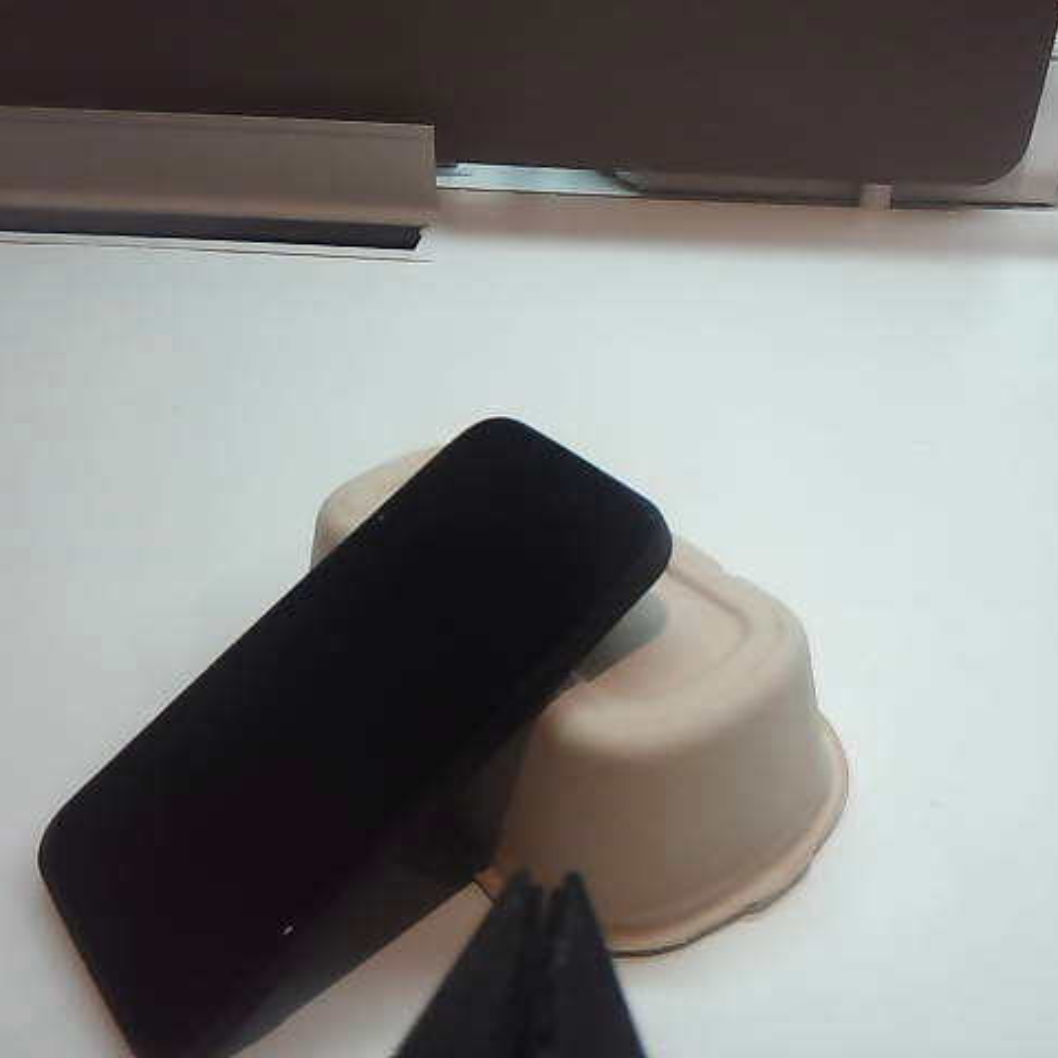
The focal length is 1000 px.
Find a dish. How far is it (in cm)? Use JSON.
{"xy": [697, 772], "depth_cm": 23.3}
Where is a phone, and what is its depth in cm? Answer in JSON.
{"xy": [358, 728], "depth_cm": 23.5}
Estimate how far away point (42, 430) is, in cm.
42.7
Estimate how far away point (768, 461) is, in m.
0.439
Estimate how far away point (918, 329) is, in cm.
57.2
